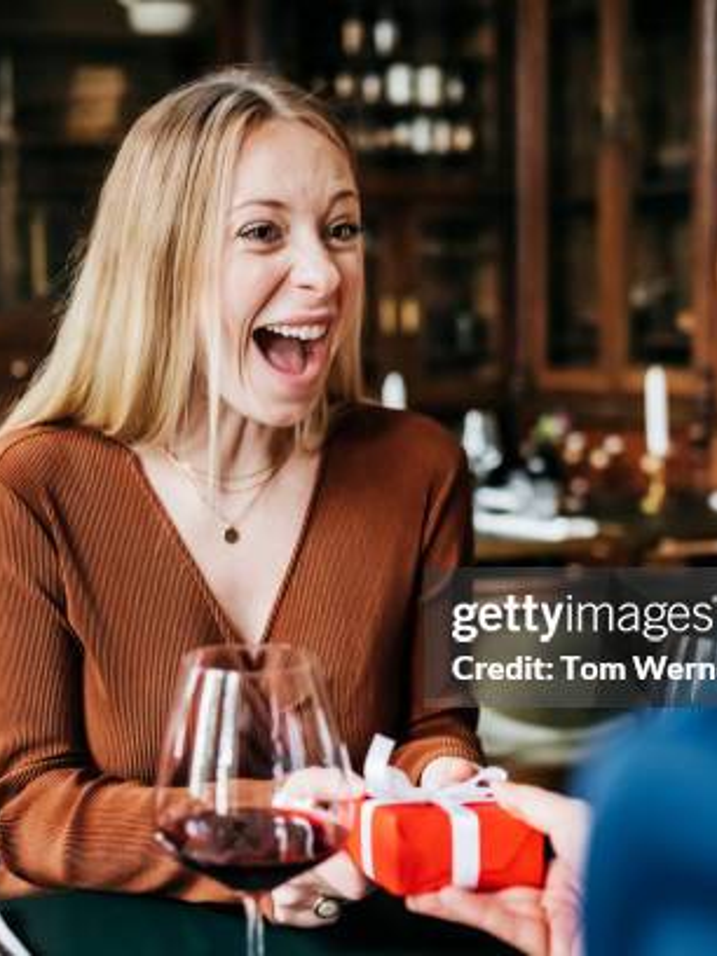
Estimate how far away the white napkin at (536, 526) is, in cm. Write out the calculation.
Edges: (473, 524), (598, 532)
Actual span ≈ 26.3 cm
Apparent span = √((598 − 473)² + (532 − 524)²) = 125 px
Focal length ≈ 1510 px
Distance = focal length × actual span ÷ apparent span = 1510 × 26.3 ÷ 125 = 317.7 cm
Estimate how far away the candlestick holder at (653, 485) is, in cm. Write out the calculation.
Edges: (654, 455), (651, 516)
Actual span ≈ 14.3 cm
Apparent span = √((654 − 651)² + (516 − 455)²) = 61 px
Distance = focal length × actual span ÷ apparent span = 1510 × 14.3 ÷ 61 = 354.0 cm
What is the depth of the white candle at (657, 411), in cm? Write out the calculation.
Edges: (656, 364), (659, 459)
Actual span ≈ 21.6 cm
Apparent span = √((659 − 656)² + (459 − 364)²) = 95 px
Distance = focal length × actual span ÷ apparent span = 1510 × 21.6 ÷ 95 = 343.3 cm
